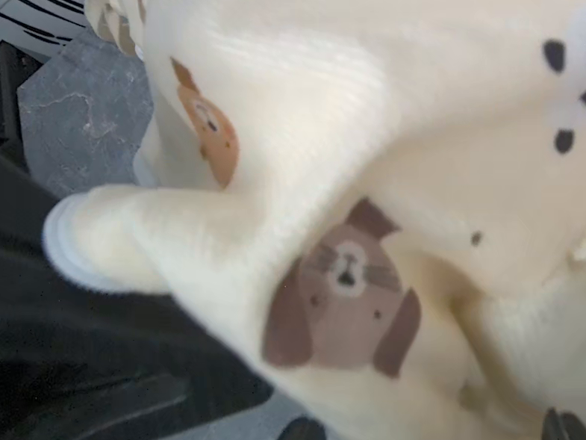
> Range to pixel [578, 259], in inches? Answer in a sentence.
Pixel [578, 259] is at a depth of 4 inches.
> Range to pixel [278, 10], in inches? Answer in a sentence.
Pixel [278, 10] is at a depth of 4 inches.
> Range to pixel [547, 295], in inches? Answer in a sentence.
Pixel [547, 295] is at a depth of 4 inches.
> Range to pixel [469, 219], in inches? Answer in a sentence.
Pixel [469, 219] is at a depth of 3 inches.
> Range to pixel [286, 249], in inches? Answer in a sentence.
Pixel [286, 249] is at a depth of 3 inches.
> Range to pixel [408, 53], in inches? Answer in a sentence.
Pixel [408, 53] is at a depth of 3 inches.
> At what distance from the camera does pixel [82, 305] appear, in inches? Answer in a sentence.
The image puts pixel [82, 305] at a depth of 4 inches.
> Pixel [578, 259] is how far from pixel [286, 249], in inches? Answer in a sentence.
The 3D distance between pixel [286, 249] and pixel [578, 259] comes to 2 inches.
